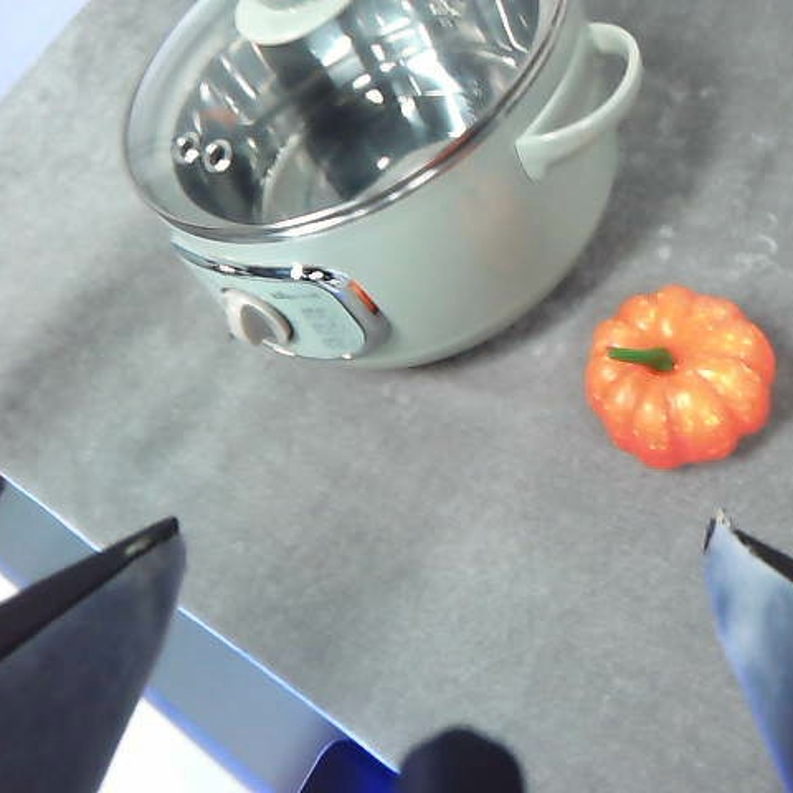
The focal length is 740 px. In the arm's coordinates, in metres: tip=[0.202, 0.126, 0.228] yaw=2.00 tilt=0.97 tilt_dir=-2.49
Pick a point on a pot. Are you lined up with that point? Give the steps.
Pot: pixel (432, 124)
Spot straight below the gripper: (604, 727)
Gap right in the picture: about -0.067 m
Gap up in the picture: about 0.353 m
Picture right, in the arm's axes = (cos(yaw), sin(yaw)) = (cos(2.00), sin(2.00)) = (-0.416, 0.909)
Picture up, in the arm's axes = (-sin(yaw), cos(yaw)) = (-0.909, -0.416)
Move = gap right * picture right + gap up * picture up = -0.067 * (-0.416, 0.909) + 0.353 * (-0.909, -0.416) = (-0.293, -0.208) m
New position = tip + move = (0.202, 0.126) + (-0.293, -0.208) = (-0.091, -0.082) m
Distance to move = sqrt((-0.293)^2 + (-0.208)^2) = 0.359 m
Lined up (within 0.02 m)? 0.359 >= 0.02, so no
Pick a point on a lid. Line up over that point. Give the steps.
Lid: pixel (256, 141)
Spot straight below the gripper: (604, 727)
Gap right in the picture: about -0.171 m
Gap up in the picture: about 0.336 m
Picture right, in the arm's axes = (cos(yaw), sin(yaw)) = (cos(2.00), sin(2.00)) = (-0.416, 0.909)
Picture up, in the arm's axes = (-sin(yaw), cos(yaw)) = (-0.909, -0.416)
Move = gap right * picture right + gap up * picture up = -0.171 * (-0.416, 0.909) + 0.336 * (-0.909, -0.416) = (-0.234, -0.295) m
New position = tip + move = (0.202, 0.126) + (-0.234, -0.295) = (-0.032, -0.169) m
Distance to move = sqrt((-0.234)^2 + (-0.295)^2) = 0.377 m
Lined up already (within 0.02 m)? 0.377 >= 0.02, so no
